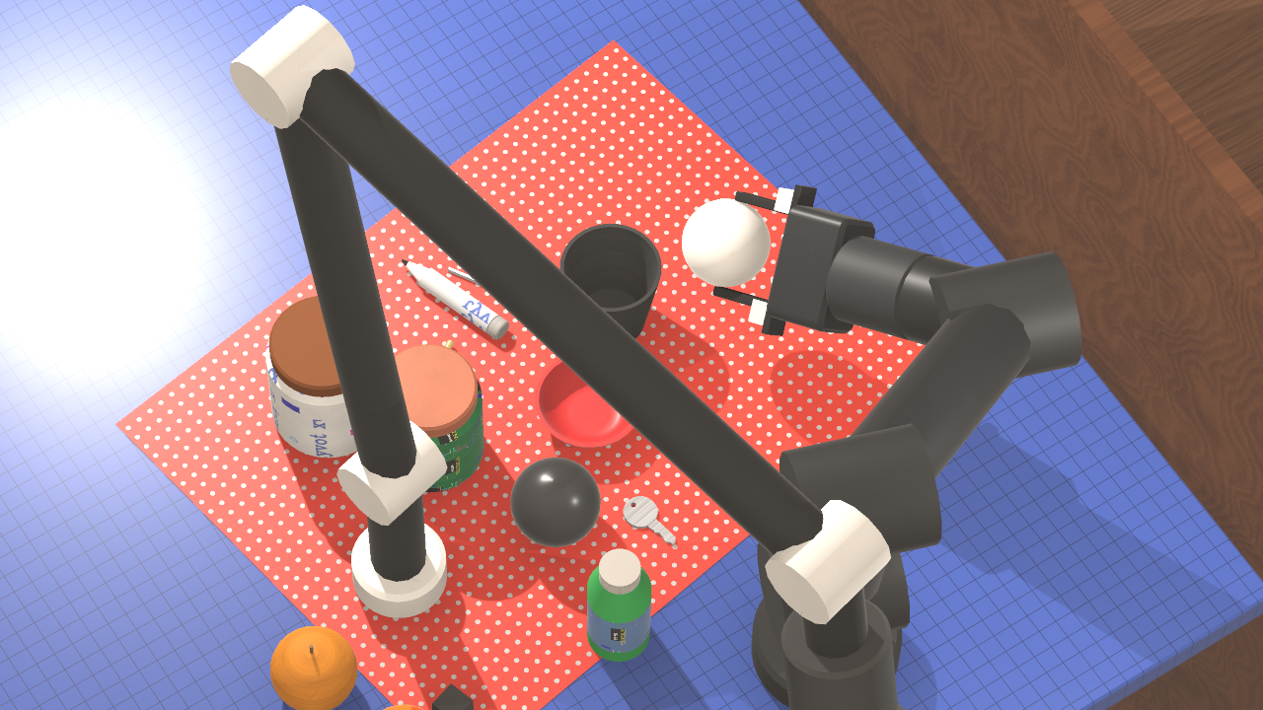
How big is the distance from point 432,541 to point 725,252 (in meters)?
0.302

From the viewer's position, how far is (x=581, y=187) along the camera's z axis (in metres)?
3.485

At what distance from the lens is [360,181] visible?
348.6cm

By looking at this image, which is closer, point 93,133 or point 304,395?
point 304,395

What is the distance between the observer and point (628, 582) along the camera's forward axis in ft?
10.497

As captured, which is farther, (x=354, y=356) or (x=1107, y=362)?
(x=1107, y=362)

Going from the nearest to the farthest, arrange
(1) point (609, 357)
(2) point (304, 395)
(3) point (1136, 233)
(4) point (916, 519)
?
1. (1) point (609, 357)
2. (4) point (916, 519)
3. (2) point (304, 395)
4. (3) point (1136, 233)

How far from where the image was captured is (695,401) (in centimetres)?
276.9

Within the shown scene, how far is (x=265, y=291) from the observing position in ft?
11.278

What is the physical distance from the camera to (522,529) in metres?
3.302

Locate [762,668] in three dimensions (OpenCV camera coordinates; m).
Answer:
(0.095, 0.227, 3.258)

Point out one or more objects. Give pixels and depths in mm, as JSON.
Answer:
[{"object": "cup", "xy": [615, 271], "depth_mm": 3421}]

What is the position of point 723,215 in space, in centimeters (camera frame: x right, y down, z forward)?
(6.8, -10.3, 331.4)

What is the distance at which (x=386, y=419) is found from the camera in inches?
121.46

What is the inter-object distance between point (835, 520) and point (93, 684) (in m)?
0.742

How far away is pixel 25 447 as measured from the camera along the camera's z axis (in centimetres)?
337.0

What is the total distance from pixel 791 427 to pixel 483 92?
1.247 ft

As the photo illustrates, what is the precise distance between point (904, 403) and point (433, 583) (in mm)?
423
